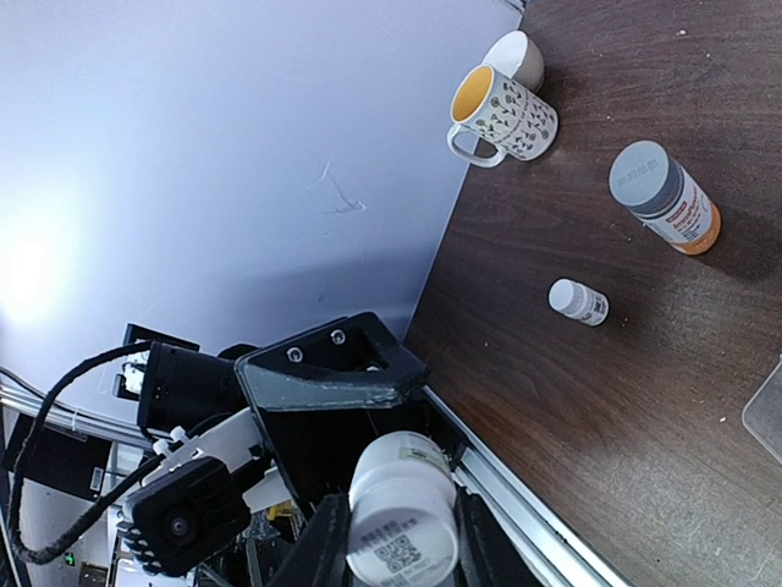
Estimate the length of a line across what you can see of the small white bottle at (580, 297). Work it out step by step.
True size ≈ 3.1 cm
Edge pixels: (570, 318), (586, 287)
Size in pixels = sqrt((586 - 570)^2 + (318 - 287)^2) = 35 px
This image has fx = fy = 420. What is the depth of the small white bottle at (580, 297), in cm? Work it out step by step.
Distance = focal length * true size / size in pixels = 420 * 3.1 / 35 = 37.2 cm
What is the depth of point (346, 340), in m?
0.18
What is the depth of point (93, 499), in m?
0.60
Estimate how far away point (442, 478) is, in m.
0.10
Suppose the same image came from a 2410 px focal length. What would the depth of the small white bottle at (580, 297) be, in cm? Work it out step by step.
Distance = focal length * true size / size in pixels = 2410 * 3.1 / 35 = 213.5 cm
